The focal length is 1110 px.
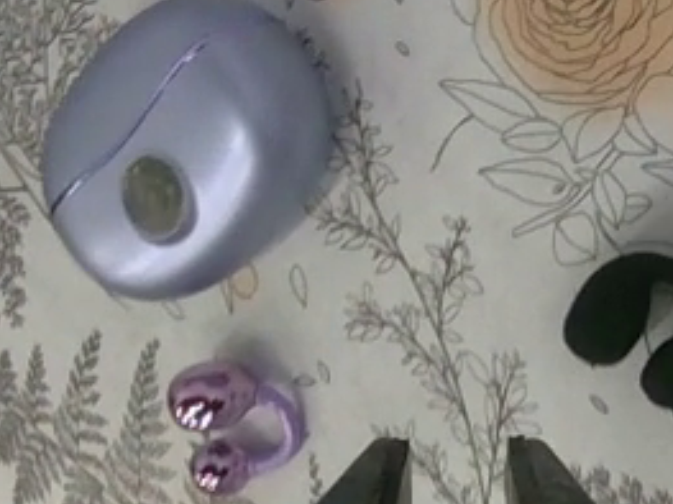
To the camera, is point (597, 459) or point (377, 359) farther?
point (377, 359)

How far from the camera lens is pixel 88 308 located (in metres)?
0.26

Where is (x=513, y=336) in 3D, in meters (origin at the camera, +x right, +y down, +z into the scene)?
(0.032, 0.015, 0.199)

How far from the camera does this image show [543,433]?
7.80 inches

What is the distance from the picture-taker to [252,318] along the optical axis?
0.23 m

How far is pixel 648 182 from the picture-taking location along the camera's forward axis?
0.18m

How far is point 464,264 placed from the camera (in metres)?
0.20

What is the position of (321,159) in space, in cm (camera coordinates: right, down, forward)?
(-0.2, -1.7, 20.9)

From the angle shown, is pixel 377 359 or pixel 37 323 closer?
pixel 377 359

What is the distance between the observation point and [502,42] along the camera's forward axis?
193 millimetres

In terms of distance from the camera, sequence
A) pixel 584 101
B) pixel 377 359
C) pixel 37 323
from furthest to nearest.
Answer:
pixel 37 323
pixel 377 359
pixel 584 101

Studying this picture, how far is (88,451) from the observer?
0.882 feet

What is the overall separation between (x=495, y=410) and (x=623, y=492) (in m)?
0.03

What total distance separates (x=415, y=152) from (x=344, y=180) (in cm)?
1.7

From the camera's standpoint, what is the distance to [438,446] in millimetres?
212

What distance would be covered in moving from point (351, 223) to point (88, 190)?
0.163 feet

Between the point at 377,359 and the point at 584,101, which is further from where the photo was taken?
the point at 377,359

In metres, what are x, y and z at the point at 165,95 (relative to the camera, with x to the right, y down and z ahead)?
(-0.029, -0.027, 0.202)

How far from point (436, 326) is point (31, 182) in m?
0.11

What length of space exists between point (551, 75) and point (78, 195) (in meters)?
0.09

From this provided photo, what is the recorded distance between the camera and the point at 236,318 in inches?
9.29

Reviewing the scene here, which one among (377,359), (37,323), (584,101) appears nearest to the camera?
(584,101)

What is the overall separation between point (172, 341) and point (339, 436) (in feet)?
0.15
